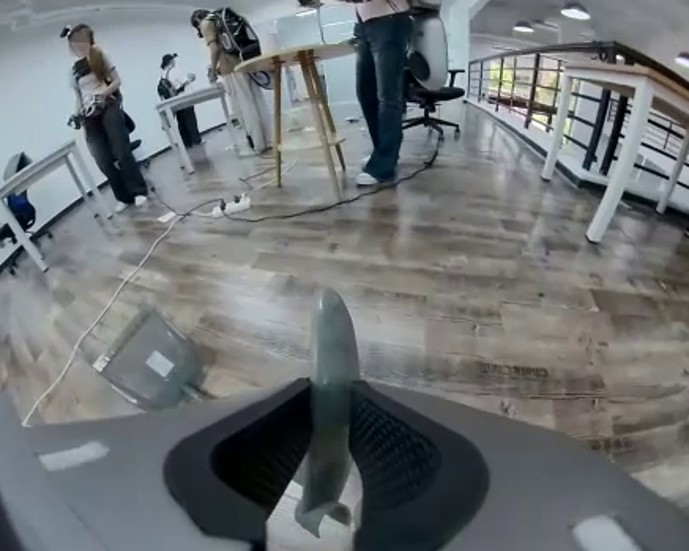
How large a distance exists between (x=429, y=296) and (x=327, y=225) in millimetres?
534

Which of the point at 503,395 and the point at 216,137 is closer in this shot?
the point at 503,395

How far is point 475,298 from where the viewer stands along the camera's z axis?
2.150 feet

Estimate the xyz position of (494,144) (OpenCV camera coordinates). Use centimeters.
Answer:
(136.8, -117.7, 178.4)

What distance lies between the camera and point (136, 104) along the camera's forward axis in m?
2.612

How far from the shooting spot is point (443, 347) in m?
0.566

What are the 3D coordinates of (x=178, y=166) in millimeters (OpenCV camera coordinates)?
(-2006, -1323, 2352)

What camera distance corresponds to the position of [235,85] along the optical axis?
1.591 m

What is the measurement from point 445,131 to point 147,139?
4.684 m

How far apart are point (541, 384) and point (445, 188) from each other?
1.023m

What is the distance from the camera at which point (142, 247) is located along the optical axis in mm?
1059

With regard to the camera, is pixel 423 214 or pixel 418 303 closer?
pixel 418 303

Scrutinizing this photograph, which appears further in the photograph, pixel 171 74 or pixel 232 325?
pixel 171 74

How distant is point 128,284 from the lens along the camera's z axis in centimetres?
84.9

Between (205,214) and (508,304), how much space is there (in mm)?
1486

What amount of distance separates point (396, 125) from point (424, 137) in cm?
113.0

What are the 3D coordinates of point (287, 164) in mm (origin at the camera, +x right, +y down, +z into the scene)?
(-435, -858, 1694)

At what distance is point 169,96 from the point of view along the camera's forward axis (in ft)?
8.438

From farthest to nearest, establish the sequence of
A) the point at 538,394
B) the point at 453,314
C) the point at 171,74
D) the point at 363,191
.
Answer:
the point at 171,74 > the point at 363,191 > the point at 453,314 > the point at 538,394

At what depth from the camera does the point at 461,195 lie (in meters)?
1.100

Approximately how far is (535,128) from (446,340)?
3022mm

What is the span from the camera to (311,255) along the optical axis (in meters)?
0.868

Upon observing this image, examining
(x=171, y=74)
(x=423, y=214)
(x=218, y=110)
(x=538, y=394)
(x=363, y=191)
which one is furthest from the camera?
(x=218, y=110)
